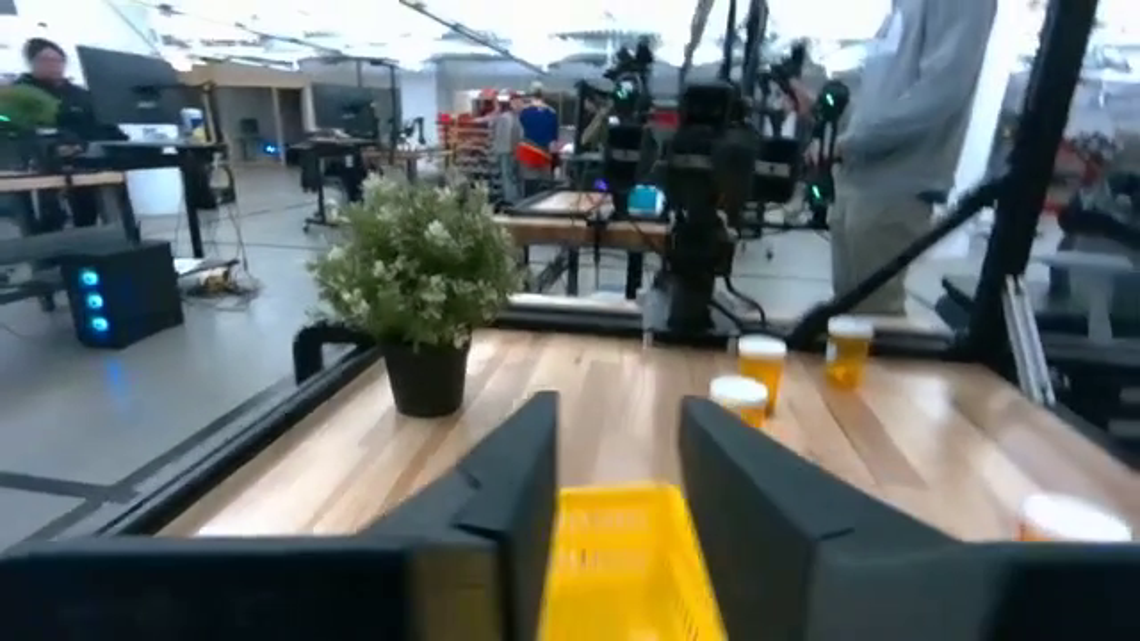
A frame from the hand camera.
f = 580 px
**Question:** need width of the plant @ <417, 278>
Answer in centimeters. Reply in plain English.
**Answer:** 16.7 centimetres, roughly.

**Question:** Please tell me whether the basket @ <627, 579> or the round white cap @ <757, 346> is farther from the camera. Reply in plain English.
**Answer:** The round white cap is deeper.

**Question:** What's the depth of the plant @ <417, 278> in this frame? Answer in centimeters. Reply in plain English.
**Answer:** The depth is 48.0 centimetres.

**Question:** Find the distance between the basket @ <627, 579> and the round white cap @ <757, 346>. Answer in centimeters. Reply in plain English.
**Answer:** Roughly 29.0 centimetres.

